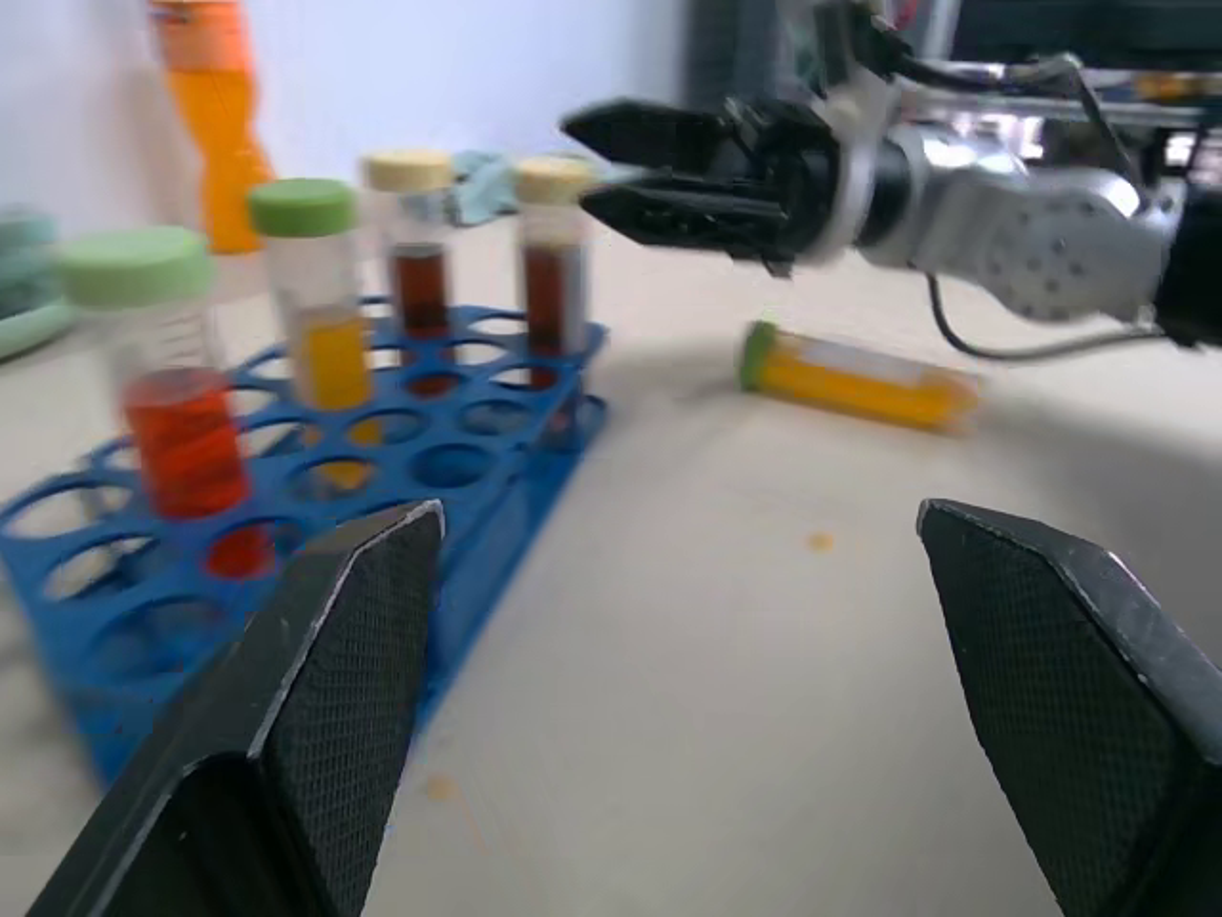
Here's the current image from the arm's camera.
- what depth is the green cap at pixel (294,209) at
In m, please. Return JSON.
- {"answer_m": 0.229}
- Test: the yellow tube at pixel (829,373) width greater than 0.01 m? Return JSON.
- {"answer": true}
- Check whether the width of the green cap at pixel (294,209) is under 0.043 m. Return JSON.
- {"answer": true}
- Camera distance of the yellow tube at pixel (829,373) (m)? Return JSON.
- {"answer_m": 0.365}
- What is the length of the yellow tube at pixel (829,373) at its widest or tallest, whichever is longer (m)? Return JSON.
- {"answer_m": 0.110}
